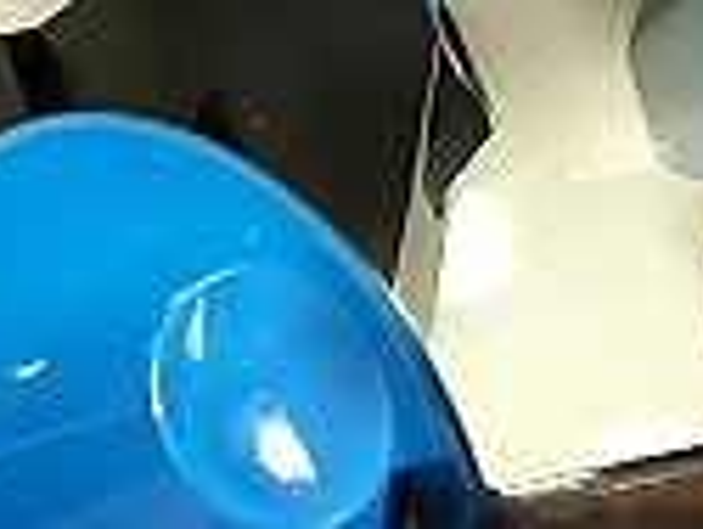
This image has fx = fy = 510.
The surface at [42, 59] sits 58 centimetres from the camera.
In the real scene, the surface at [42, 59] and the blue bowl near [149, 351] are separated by 55 centimetres, point to point.
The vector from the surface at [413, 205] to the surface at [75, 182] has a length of 31 centimetres.
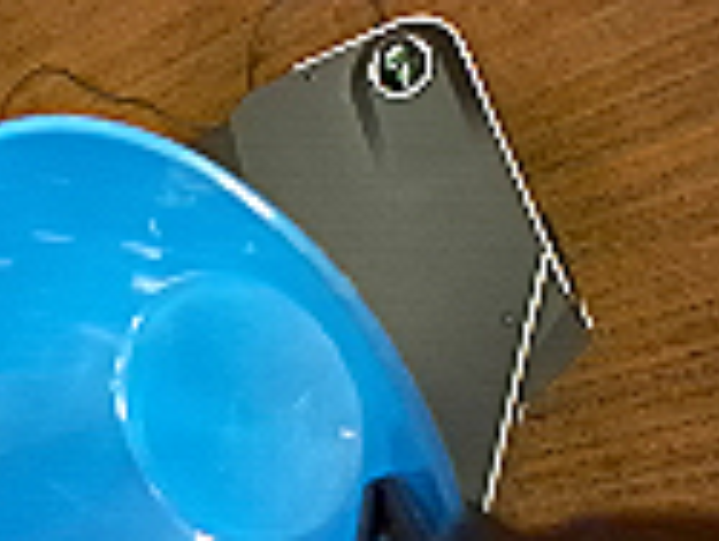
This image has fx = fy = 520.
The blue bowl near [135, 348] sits 18 centimetres from the camera.
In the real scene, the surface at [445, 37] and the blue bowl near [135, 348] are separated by 39 centimetres, point to point.
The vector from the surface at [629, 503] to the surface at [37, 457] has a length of 51 centimetres.
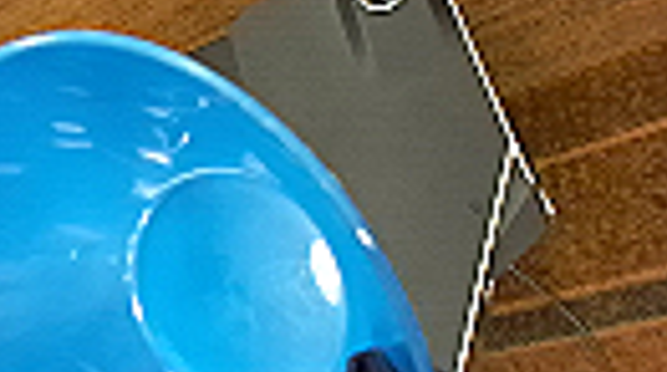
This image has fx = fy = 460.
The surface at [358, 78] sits 45 centimetres from the camera.
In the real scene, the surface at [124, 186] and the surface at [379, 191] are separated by 28 centimetres, point to point.
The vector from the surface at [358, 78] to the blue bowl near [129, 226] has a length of 32 centimetres.
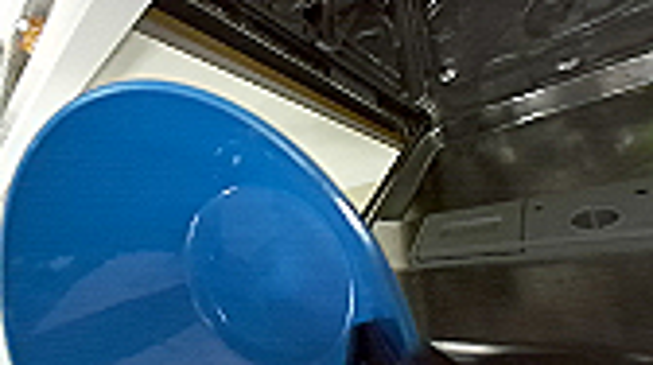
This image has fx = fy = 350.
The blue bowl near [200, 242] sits 19 centimetres from the camera.
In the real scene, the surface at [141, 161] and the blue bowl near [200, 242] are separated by 5 centimetres, point to point.
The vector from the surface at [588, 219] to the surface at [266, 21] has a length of 42 centimetres.
